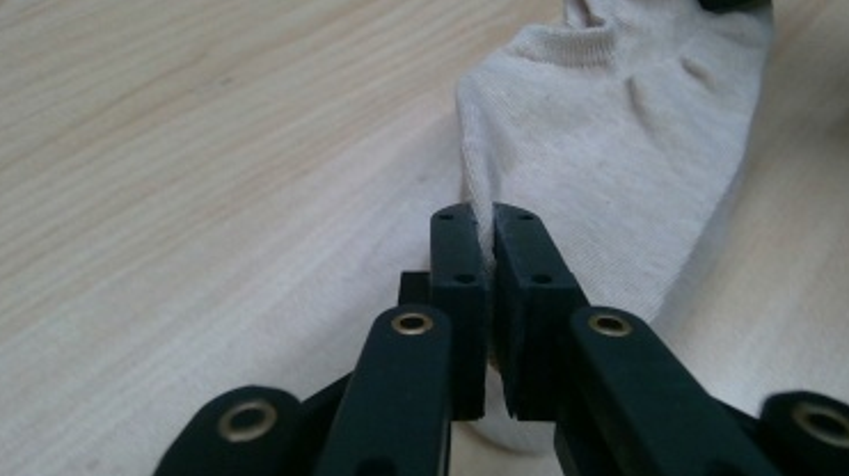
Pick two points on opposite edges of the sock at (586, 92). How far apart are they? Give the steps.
True size: about 8.4 cm
Endpoints: (504, 48), (736, 172)
Size in the image = sqrt((736 - 504)^2 + (172 - 48)^2) = 263 px
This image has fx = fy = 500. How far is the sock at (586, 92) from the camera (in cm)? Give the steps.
Depth = focal length * true size / size in the image = 500 * 8.4 / 263 = 16.0 cm
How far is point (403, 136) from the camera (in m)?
0.198
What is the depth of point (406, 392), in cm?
5.9
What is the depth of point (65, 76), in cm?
20.5
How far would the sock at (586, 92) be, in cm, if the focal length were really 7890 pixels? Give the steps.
Depth = focal length * true size / size in the image = 7890 * 8.4 / 263 = 252.0 cm
